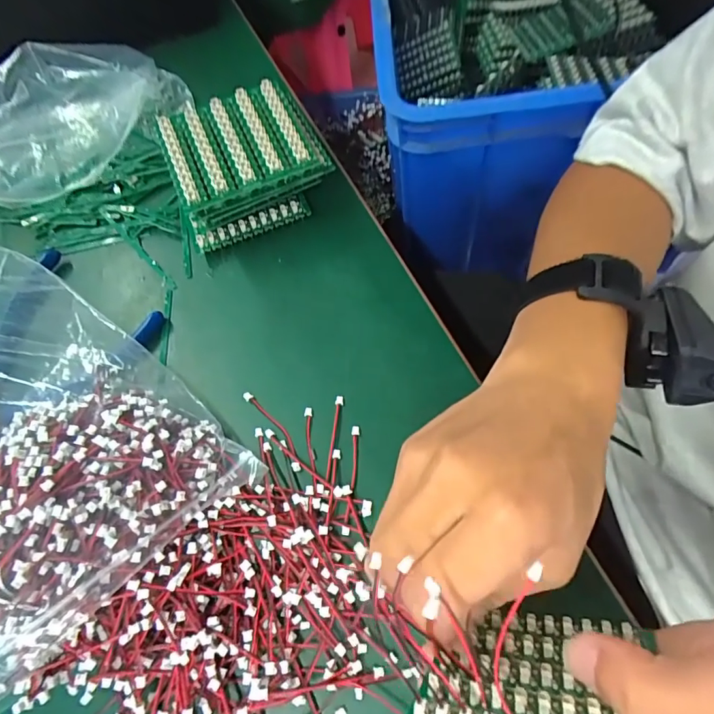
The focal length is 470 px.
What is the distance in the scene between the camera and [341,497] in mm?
252

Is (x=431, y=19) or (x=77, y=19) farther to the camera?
(x=431, y=19)

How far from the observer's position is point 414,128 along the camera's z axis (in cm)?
44.0

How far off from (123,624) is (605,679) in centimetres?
19.4

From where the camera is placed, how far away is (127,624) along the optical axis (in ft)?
0.692

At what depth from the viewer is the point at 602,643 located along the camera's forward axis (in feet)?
0.499

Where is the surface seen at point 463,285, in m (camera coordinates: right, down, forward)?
(0.112, -0.075, 0.492)

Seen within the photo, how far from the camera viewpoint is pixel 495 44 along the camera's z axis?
0.602m

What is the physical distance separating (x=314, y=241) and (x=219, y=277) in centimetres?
7.0

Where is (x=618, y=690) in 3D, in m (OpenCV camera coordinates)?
(0.077, 0.099, 0.139)

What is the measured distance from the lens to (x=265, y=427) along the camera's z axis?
274 mm

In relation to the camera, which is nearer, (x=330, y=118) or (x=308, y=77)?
(x=330, y=118)

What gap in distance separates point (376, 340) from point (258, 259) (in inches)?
4.01

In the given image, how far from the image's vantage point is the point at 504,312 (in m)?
0.477

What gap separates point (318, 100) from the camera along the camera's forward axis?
3.051 feet

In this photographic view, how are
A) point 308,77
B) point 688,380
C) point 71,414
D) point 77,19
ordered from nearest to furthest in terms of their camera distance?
point 688,380, point 71,414, point 77,19, point 308,77

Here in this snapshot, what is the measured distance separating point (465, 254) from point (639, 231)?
0.282 m

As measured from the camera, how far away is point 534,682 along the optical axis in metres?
0.172

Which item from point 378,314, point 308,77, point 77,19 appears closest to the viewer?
point 378,314

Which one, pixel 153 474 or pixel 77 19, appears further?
pixel 77 19

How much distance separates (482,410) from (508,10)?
650mm

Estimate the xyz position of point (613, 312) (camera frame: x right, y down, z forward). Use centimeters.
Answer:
(11.9, -2.1, 21.9)
